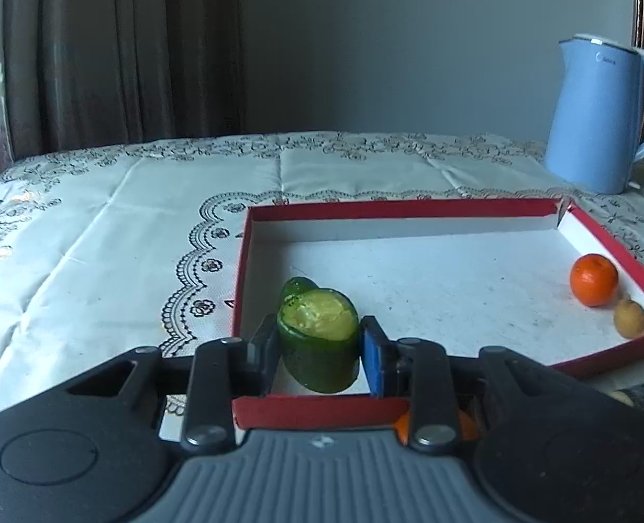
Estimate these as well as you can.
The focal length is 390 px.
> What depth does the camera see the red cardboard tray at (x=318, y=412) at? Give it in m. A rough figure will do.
0.17
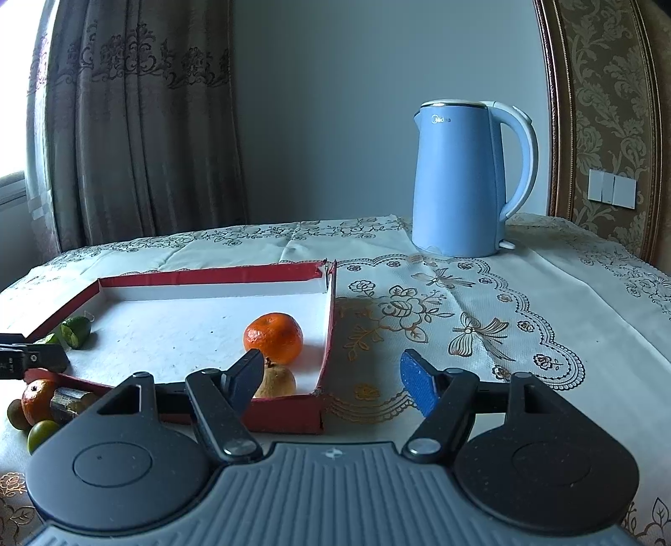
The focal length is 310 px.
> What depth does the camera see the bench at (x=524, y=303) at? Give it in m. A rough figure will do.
0.29
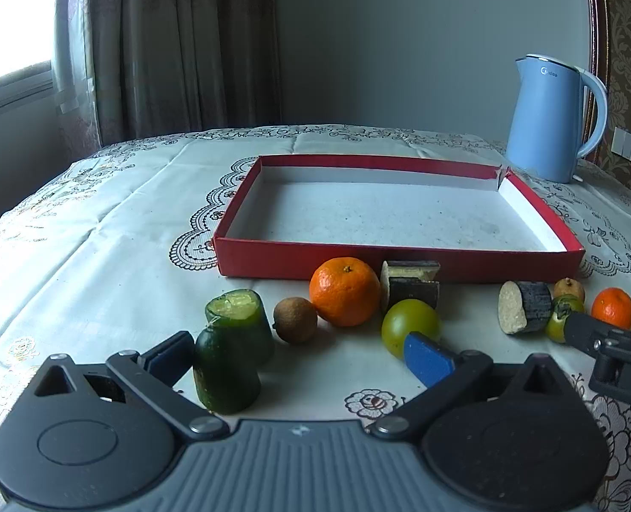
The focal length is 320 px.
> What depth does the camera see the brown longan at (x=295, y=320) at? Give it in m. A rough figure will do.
0.17
